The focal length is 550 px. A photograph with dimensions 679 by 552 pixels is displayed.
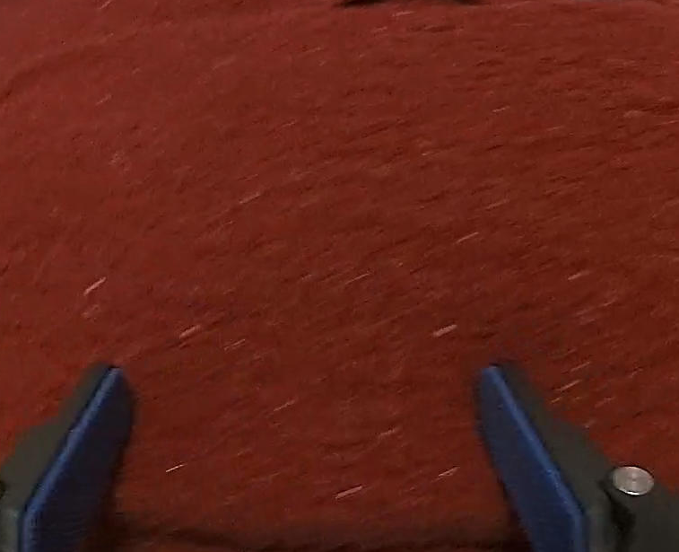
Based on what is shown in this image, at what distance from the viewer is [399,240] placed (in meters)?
0.132

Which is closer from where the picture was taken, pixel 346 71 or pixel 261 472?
pixel 261 472

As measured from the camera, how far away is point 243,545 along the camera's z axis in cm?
10.5

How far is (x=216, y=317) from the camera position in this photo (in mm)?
129

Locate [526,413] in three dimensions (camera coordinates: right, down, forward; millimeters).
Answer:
(34, 26, 96)

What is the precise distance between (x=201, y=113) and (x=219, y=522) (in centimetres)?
11.3

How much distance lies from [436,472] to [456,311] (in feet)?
0.118

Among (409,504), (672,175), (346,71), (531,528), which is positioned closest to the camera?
(531,528)

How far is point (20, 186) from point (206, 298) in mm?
78

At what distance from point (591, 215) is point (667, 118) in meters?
0.045

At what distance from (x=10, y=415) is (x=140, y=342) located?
42 mm

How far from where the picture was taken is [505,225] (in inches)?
5.14

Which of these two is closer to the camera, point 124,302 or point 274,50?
point 124,302

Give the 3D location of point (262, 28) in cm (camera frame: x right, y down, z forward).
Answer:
(-2.5, -8.3, 17.2)

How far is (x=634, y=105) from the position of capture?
5.50 inches

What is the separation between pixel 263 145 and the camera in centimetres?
14.9

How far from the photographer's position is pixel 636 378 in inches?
4.34

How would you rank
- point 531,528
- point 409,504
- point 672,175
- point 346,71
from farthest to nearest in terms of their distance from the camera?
point 346,71 > point 672,175 > point 409,504 > point 531,528

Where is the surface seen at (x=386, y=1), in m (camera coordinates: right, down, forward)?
(0.018, -0.100, 0.185)

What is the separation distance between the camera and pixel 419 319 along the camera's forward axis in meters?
0.124

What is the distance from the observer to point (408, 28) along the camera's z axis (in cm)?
16.5

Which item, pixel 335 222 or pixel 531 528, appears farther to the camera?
pixel 335 222

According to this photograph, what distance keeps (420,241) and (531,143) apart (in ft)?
0.140
